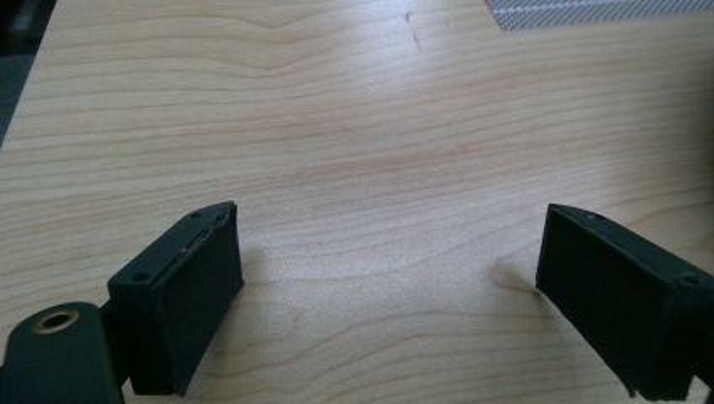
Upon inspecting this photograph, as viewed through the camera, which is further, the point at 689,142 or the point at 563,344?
the point at 689,142

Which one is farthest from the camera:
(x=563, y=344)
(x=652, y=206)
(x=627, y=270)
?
(x=652, y=206)

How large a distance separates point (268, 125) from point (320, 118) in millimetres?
18

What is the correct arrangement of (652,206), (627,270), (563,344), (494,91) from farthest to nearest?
(494,91), (652,206), (563,344), (627,270)

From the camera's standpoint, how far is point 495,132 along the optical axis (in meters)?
0.13

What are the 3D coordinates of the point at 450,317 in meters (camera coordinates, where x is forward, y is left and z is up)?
(0.097, -0.025, -0.031)

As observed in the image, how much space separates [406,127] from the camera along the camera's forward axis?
0.13 m

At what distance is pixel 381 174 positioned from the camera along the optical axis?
0.12 meters

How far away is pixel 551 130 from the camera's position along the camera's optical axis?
0.423 ft

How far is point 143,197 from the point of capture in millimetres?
112

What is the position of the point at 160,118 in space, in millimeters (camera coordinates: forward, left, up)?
(127, 69, 29)

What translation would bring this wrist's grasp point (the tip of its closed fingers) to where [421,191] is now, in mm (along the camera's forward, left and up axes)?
(2, -11, 11)

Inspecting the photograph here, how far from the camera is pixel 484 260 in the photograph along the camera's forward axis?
0.10m

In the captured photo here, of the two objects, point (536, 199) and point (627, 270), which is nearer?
point (627, 270)

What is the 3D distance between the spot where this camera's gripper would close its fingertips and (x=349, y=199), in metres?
0.01

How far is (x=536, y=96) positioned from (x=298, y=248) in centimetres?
10.4

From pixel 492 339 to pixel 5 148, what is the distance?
6.38 inches

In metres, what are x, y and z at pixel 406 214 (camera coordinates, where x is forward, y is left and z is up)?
(0.112, -0.015, -0.004)

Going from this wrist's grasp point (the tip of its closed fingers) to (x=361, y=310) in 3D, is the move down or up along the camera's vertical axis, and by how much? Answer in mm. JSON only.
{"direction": "down", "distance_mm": 21}

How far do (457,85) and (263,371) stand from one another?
0.12 meters

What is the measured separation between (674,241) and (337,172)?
10.5cm

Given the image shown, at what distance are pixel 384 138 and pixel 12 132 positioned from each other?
12.6cm

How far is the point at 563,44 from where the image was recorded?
0.15 metres

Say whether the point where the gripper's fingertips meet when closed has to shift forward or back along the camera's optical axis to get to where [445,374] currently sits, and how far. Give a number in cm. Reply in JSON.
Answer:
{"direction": "back", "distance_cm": 2.3}

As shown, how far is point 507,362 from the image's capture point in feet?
0.30

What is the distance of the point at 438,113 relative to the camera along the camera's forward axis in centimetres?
13.1

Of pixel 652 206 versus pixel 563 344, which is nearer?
pixel 563 344
